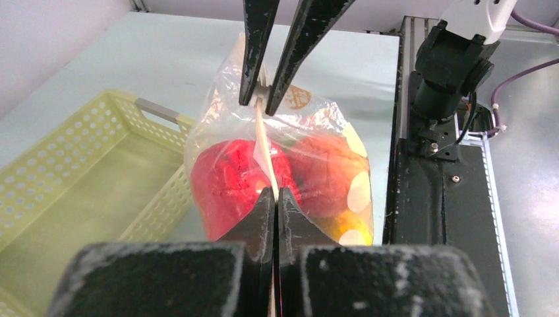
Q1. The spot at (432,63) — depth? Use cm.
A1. 37.3

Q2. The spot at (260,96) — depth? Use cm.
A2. 14.7

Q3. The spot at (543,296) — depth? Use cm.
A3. 30.7

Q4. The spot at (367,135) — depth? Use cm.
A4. 46.1

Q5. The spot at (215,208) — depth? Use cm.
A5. 16.8

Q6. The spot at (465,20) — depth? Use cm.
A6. 32.9

